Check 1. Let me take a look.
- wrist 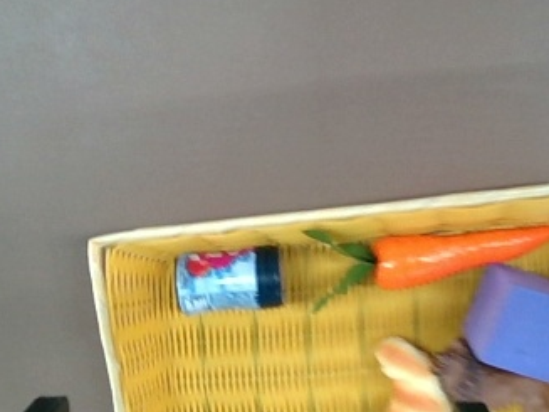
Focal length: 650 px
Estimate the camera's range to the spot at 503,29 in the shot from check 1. Maybe 48.3 cm.
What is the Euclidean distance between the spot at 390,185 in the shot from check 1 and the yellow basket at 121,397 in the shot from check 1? Estimated: 26.4 cm.
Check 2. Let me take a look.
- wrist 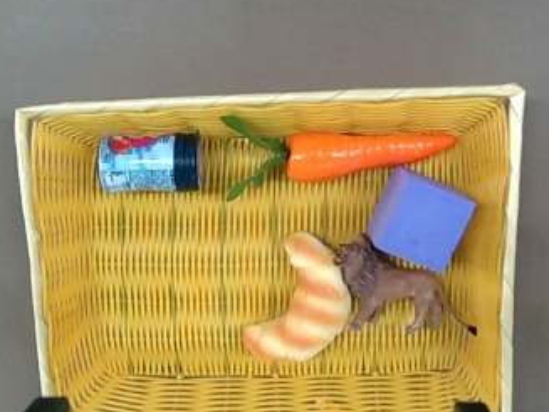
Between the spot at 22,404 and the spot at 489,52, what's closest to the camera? The spot at 489,52.
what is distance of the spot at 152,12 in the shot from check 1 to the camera 51.2 cm, roughly.
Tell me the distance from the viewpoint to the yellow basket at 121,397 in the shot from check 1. That's 50.9 cm.
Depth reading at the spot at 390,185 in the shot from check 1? I'd estimate 51.3 cm.
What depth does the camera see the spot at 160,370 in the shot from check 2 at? Somewhere near 60.5 cm.
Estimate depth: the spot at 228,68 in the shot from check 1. I'd say 51.2 cm.
